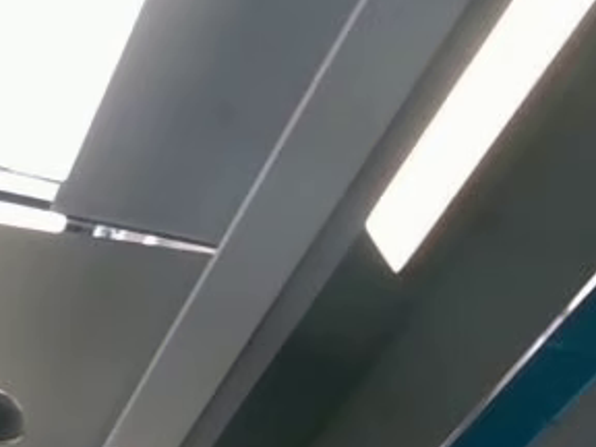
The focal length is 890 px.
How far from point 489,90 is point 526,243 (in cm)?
57.5

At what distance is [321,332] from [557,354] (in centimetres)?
94.4

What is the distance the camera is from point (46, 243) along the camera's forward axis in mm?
2084

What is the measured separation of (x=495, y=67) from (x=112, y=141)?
834mm

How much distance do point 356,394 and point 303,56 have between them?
0.856m

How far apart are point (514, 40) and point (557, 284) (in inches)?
25.54

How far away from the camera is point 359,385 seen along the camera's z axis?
2.295m

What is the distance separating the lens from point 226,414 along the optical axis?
91.67 inches

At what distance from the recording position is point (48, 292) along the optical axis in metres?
2.163

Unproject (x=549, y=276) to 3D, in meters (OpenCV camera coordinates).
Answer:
(0.494, 0.111, 1.962)

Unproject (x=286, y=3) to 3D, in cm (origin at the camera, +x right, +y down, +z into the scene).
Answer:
(-3.2, -45.0, 188.9)

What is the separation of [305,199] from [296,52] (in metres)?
0.334

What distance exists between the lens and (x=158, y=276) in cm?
221.0

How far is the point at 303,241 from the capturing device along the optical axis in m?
2.138

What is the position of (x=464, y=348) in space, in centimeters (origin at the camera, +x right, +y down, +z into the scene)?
(35.5, 28.1, 209.1)

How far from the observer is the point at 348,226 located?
2133 millimetres

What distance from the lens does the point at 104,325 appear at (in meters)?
2.259

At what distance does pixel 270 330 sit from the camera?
88.23 inches
